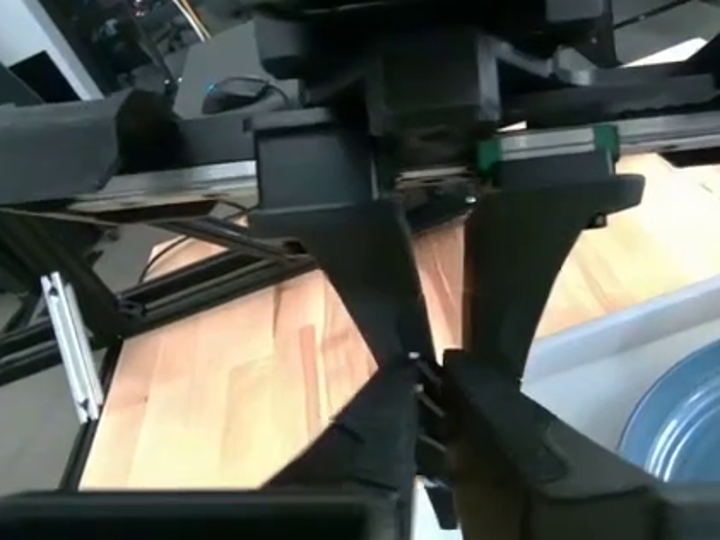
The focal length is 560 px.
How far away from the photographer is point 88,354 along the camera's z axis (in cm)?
58.1

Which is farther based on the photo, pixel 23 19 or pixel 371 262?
pixel 23 19

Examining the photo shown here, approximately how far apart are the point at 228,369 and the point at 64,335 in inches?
7.18

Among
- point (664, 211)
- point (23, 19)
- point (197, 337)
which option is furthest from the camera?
point (23, 19)

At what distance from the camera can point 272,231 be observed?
11.6 centimetres

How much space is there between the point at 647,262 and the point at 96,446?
51.4cm

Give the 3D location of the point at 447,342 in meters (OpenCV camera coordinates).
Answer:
(0.073, 0.061, 0.460)

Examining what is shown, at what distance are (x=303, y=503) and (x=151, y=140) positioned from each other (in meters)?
0.10

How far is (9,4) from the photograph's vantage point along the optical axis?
112.37 inches

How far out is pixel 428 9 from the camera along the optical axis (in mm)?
102

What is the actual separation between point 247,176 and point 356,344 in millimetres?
383

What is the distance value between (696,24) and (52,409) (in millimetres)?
2963

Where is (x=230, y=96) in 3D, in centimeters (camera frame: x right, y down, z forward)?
(-20.4, -27.4, 88.3)

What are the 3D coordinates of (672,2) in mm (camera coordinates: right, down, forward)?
(1589, -1358, 2741)

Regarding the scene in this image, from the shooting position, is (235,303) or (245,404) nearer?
(245,404)

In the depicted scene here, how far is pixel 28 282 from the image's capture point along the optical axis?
2856 mm

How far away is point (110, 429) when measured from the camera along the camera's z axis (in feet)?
1.73

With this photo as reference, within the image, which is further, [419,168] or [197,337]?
[197,337]

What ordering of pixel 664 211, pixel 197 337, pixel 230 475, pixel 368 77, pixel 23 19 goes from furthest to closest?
pixel 23 19
pixel 197 337
pixel 664 211
pixel 230 475
pixel 368 77

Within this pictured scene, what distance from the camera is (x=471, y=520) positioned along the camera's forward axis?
82mm

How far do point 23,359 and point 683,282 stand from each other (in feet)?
2.27

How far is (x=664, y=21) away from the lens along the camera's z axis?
2.63 metres

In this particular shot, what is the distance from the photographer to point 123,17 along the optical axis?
9.875 ft
